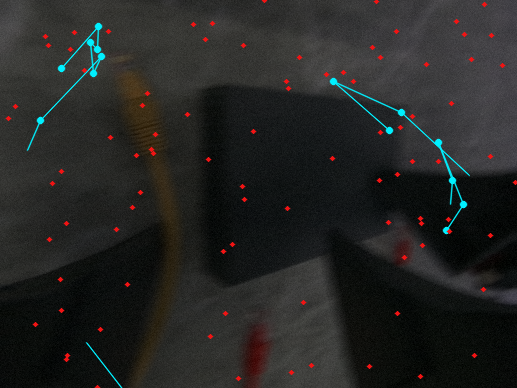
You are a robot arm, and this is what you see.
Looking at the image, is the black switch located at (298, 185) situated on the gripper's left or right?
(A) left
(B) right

(B) right

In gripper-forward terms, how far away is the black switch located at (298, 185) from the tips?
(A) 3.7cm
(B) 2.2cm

(A) 3.7cm

